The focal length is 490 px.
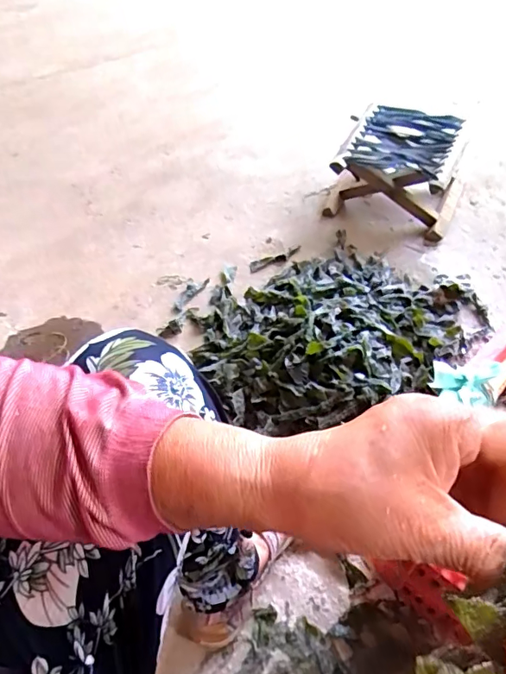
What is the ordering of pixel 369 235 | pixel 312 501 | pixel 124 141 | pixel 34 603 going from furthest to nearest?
pixel 124 141 > pixel 369 235 > pixel 34 603 > pixel 312 501

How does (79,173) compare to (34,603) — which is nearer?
(34,603)

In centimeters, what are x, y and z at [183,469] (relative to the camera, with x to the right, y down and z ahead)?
(-2.9, 5.5, 19.8)

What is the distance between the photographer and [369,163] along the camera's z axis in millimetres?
997

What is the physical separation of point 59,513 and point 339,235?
899 millimetres

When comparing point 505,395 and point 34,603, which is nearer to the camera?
point 34,603

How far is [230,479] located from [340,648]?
49.1cm

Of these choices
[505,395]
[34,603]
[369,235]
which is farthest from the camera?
[369,235]

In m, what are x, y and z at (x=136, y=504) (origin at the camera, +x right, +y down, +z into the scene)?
(-0.051, 0.074, 0.210)

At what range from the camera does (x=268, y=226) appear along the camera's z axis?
3.525 ft

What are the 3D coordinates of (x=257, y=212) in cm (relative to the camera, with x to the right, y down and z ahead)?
(1.1, -28.3, 113.0)

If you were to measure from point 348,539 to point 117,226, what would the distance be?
1.072 meters

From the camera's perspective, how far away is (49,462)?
0.214 metres

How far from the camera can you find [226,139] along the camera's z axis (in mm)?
1415

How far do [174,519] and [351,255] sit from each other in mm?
848

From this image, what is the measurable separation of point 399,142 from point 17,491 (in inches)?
38.99

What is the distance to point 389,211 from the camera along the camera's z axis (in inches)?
42.00

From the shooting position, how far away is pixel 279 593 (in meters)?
0.594

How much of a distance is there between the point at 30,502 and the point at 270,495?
0.110 m

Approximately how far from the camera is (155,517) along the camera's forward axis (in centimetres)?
21.3

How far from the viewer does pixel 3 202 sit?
1.166m

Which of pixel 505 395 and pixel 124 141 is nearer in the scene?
pixel 505 395

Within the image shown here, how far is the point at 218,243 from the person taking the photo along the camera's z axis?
3.480 ft
